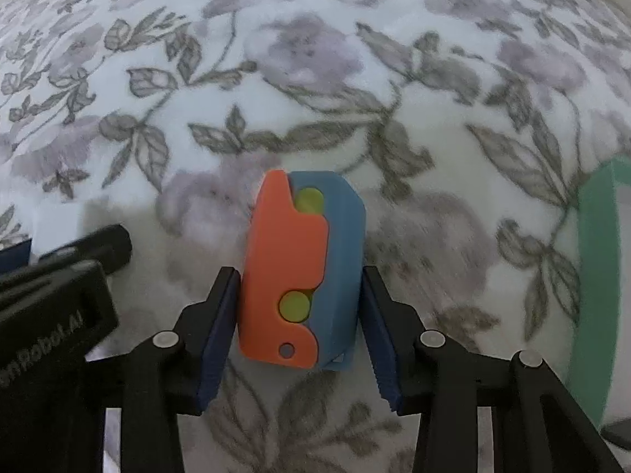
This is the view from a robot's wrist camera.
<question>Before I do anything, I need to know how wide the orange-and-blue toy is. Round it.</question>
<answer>It's about 4 cm across.</answer>
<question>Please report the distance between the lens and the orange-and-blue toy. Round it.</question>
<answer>I'd estimate 10 cm.</answer>
